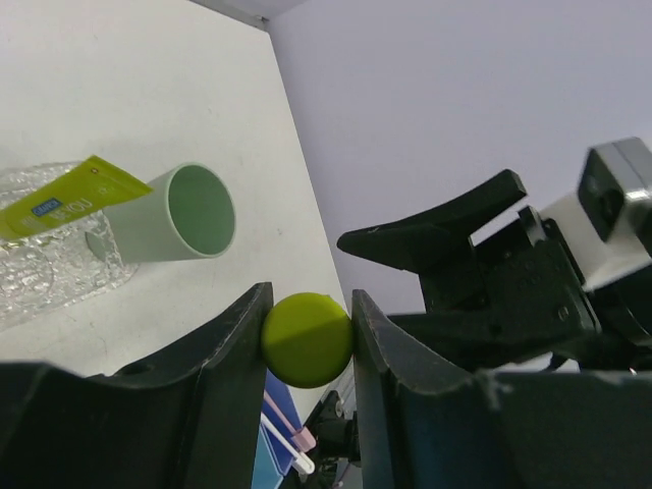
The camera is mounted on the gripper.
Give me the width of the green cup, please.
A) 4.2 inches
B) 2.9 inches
B
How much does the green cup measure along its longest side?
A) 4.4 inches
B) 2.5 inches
A
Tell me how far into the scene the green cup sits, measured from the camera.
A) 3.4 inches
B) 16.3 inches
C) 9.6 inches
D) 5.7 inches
B
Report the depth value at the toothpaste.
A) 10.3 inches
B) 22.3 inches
A
